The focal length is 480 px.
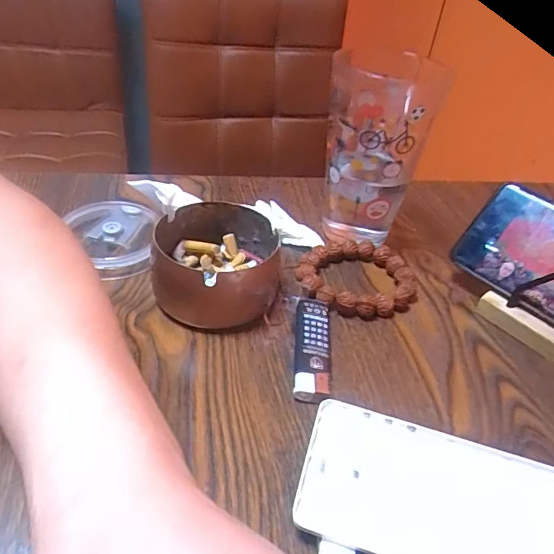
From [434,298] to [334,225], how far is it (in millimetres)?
113

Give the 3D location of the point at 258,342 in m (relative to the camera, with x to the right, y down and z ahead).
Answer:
(-0.012, 0.043, 0.315)

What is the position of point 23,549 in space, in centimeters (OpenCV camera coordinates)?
(-11.0, 11.8, 20.8)

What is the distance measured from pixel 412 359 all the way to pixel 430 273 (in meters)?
0.107

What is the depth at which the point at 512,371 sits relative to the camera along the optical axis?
1.048ft

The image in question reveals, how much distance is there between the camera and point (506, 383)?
1.017ft

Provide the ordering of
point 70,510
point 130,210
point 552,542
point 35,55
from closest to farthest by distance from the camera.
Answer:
point 70,510, point 552,542, point 130,210, point 35,55

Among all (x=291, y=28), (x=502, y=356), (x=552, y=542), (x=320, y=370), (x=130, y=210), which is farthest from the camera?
(x=291, y=28)

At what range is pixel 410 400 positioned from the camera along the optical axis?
0.952 feet

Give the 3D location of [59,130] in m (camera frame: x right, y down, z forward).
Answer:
(-0.577, -0.389, 1.272)

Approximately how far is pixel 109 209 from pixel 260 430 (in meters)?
0.230

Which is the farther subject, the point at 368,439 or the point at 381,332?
the point at 381,332

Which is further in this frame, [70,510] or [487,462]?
[487,462]

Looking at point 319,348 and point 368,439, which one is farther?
point 319,348

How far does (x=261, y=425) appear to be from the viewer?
0.267 metres

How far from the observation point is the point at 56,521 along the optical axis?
5.57 inches

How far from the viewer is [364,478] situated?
9.43 inches

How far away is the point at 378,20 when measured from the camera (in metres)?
1.005

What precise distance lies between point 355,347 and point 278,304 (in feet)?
0.206

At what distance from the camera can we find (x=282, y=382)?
11.38 inches

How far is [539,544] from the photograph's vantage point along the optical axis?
0.229 metres

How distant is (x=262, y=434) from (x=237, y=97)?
1023 mm

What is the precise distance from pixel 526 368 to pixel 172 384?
0.233 metres
